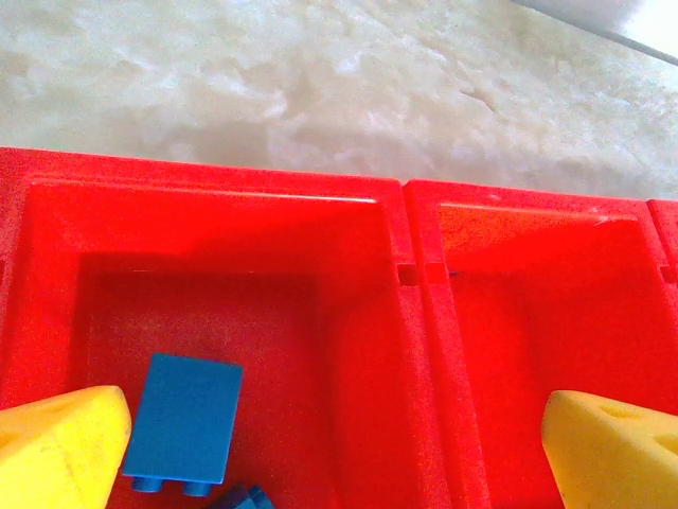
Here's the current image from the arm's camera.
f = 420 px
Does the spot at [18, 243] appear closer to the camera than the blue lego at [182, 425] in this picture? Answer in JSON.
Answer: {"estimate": true}
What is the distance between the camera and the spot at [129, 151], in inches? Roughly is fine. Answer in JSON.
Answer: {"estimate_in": 8}
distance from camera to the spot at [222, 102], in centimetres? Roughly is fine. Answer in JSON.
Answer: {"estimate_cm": 23}
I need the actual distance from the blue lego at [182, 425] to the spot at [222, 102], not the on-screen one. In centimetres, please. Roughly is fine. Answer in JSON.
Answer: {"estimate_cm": 17}
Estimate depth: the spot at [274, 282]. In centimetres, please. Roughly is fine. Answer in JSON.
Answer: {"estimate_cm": 20}
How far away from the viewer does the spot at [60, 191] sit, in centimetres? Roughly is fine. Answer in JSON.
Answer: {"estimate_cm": 11}
